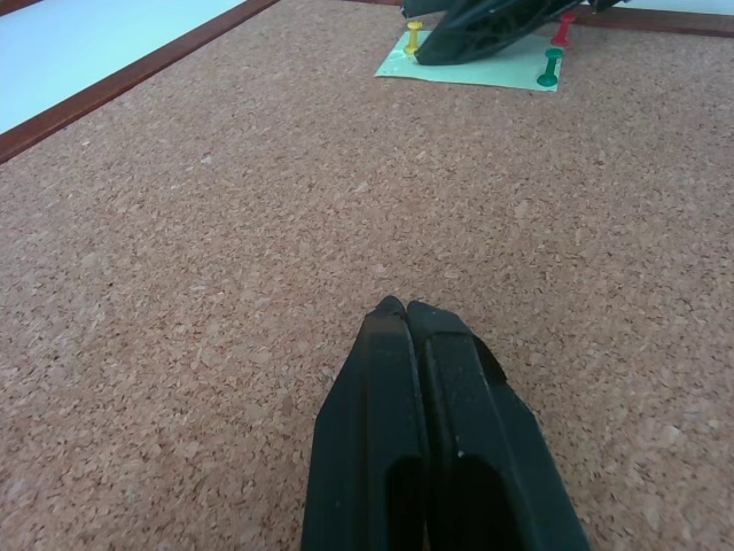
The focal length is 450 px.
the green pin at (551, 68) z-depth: 174 mm
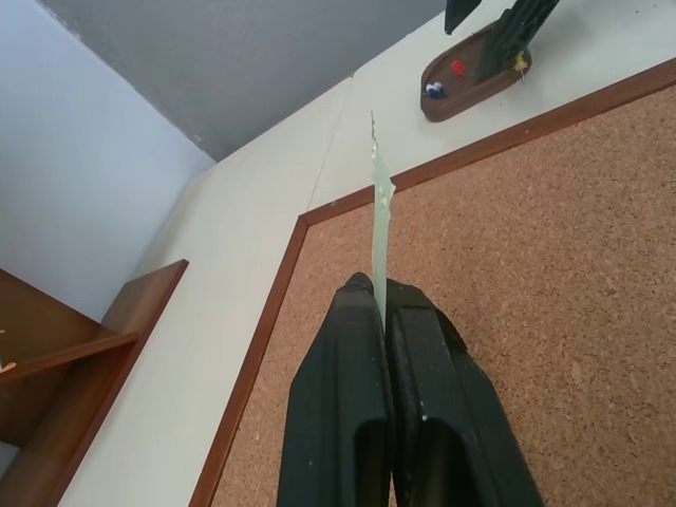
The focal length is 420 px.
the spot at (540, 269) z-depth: 184 mm
